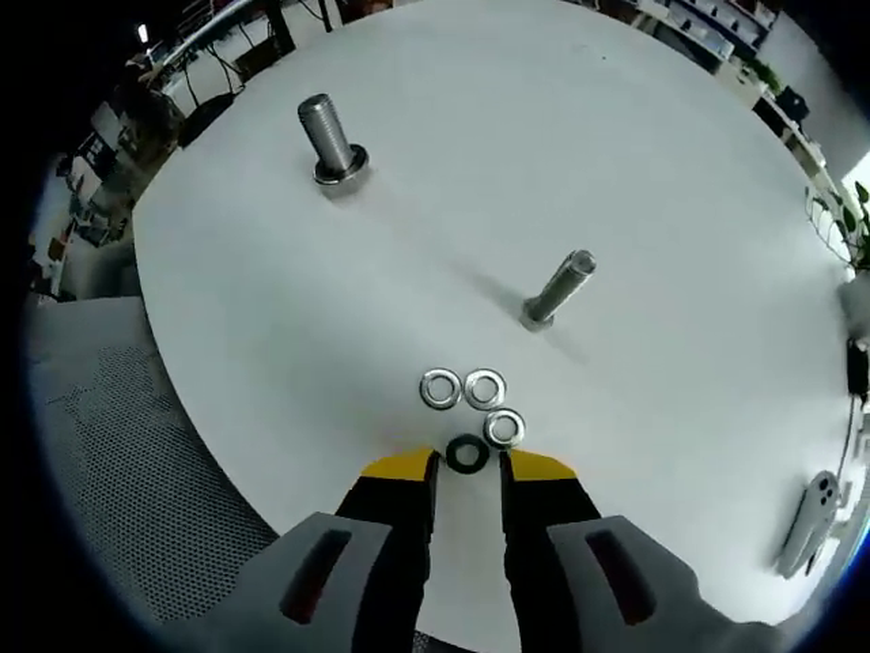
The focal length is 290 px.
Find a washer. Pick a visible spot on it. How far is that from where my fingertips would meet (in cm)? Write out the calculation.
Where the fingertips would meet: at (481, 443), depth ≈ 12.8 cm
Washer: at (481, 374), depth ≈ 13.2 cm
Forward = object depth - fingertip depth = 13.2 - 12.8 = 0.4 cm
Right of the fingertips ≈ 0.0 cm
Down from the fingertips ≈ -3.3 cm
Straight-line distance = √(forward² + right² + down²) = √(0.4² + 0.0² + (-3.3)²) = 3.3 cm
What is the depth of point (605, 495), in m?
0.12
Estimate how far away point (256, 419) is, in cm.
12.6
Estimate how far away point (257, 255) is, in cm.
15.1
